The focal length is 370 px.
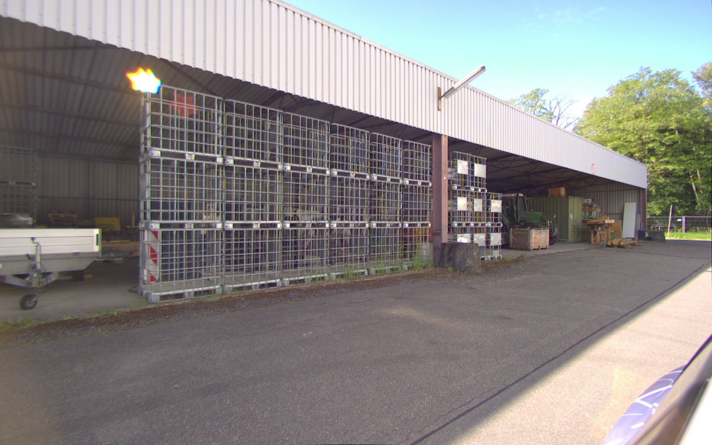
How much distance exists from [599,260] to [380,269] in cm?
895

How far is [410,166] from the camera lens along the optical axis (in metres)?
11.2

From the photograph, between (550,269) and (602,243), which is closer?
(550,269)

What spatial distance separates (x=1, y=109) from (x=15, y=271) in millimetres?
9059

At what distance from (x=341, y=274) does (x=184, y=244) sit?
363 centimetres

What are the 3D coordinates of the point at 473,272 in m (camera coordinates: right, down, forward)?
(3.24, 1.39, 9.77)

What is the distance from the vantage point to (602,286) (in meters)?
8.03

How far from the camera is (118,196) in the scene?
17.9 m

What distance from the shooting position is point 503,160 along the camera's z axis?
24.0m

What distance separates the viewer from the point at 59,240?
6.40 meters

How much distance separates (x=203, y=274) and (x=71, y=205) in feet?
30.5

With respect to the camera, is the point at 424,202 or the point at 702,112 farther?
the point at 702,112

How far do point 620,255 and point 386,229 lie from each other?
1140 cm

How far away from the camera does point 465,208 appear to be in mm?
11717

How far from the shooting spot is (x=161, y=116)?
597 centimetres

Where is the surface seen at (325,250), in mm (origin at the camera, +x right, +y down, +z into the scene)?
(-582, 698, 8345)

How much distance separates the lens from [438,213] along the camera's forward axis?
11298 mm

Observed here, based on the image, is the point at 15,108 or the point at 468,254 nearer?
the point at 468,254

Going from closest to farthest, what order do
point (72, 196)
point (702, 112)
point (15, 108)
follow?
point (15, 108) → point (72, 196) → point (702, 112)

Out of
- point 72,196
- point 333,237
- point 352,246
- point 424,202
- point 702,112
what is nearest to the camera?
point 352,246

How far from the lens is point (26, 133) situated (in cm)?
1354

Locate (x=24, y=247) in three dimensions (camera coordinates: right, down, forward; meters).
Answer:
(-5.38, 0.47, 6.06)

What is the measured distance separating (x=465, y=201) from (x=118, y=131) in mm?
13227
